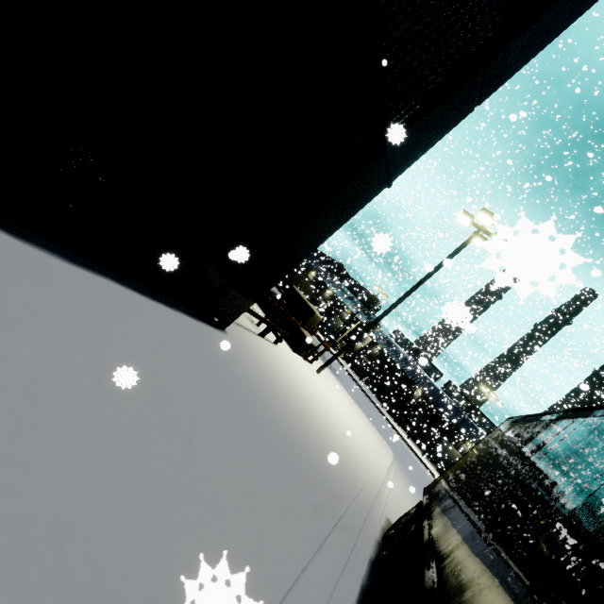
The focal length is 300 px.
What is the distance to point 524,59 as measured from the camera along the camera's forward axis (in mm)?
6371

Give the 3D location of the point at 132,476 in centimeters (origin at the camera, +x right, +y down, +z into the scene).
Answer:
(-128, 131, 228)

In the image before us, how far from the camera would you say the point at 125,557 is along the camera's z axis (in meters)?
1.85

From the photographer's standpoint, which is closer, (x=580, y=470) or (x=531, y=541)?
(x=531, y=541)

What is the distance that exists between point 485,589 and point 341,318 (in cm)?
4802

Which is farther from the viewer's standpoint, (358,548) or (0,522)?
(358,548)

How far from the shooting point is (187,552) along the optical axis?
2.21 meters

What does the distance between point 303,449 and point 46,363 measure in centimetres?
436

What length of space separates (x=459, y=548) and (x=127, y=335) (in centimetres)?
433

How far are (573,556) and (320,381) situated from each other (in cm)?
1093

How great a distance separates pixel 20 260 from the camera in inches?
117

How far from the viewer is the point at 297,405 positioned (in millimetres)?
7332

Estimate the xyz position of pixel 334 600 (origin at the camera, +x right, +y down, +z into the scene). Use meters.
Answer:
(0.38, 3.46, 3.50)

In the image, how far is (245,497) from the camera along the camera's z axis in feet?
10.5

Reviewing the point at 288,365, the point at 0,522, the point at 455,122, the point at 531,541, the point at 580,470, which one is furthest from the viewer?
the point at 288,365

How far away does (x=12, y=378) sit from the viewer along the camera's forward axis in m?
2.07

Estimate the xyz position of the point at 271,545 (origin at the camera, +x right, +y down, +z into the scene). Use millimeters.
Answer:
(-303, 2398, 2980)

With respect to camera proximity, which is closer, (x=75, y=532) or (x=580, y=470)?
(x=75, y=532)

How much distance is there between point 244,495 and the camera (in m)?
3.20

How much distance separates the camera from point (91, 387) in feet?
8.41

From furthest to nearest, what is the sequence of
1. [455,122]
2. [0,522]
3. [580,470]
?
[455,122] → [580,470] → [0,522]

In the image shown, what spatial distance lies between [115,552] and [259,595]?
52.2 inches

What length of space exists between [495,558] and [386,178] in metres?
6.13
